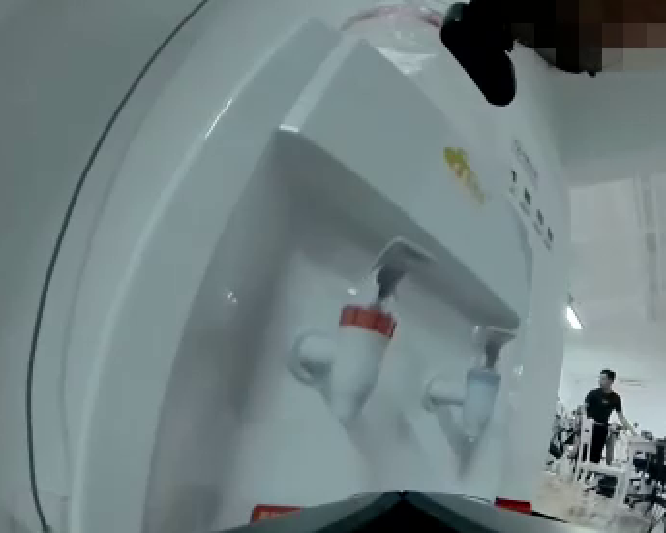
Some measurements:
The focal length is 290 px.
[request] Is it the case that the red tap near column 353, row 349 is closer to the camera than point column 484, row 245? (Y/N)
[reply] Y.
[request] Which sits closer to the camera, point column 322, row 194 or point column 477, row 204, in this frame?
[reply] Point column 322, row 194.
[request] So how far away from us is point column 583, row 202 in this picture (mm)?
[reply] 2820 mm.
[request] From this vantage point, how far off is point column 163, row 427 (mm)?
[reply] 97 mm.
[request] Estimate how far from the lens point column 221, row 495 is. [mm]
[reply] 113 mm.
[request] Looking at this photo, what's the depth of point column 424, row 208 (mm)?
[reply] 169 mm.
[request] If I drew a straight line from the red tap near column 353, row 349 to point column 484, row 245, how long would it be (mm)?
[reply] 148 mm.
[request] Tell me the distance between point column 221, row 495 and point column 322, row 194. [mm]
[reply] 158 mm.
